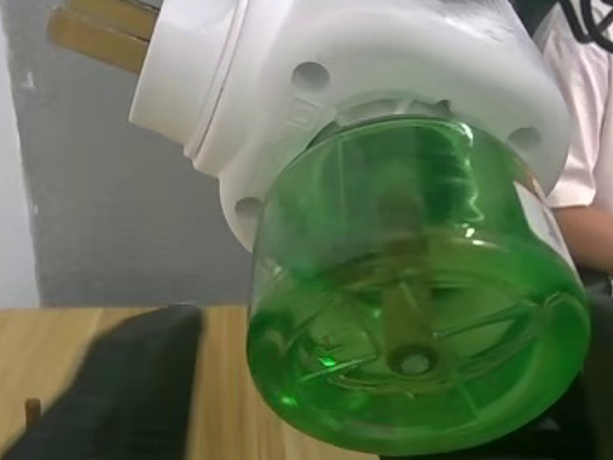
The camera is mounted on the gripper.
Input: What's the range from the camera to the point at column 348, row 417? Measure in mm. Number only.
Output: 102
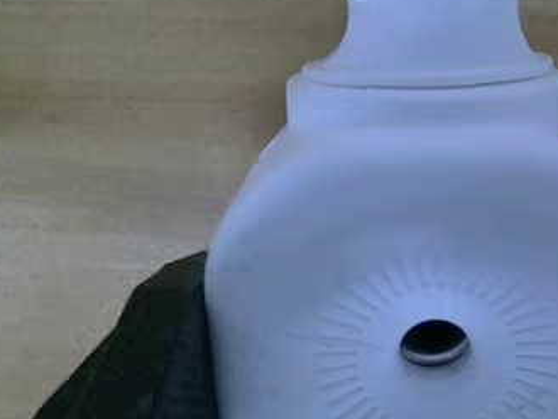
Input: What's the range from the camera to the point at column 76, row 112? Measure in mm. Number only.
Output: 122
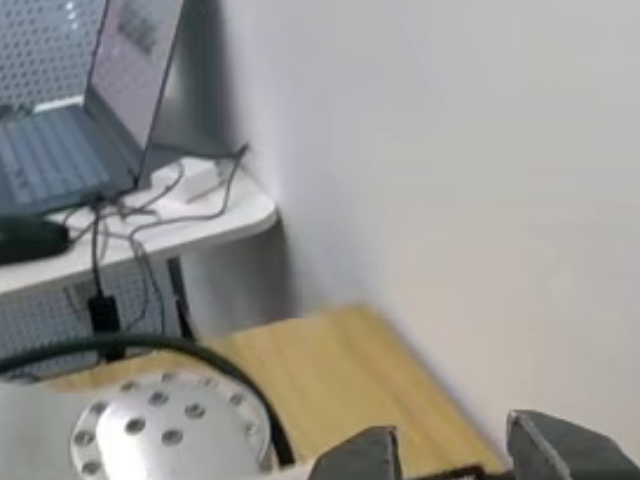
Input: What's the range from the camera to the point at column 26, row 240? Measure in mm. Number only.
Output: 924
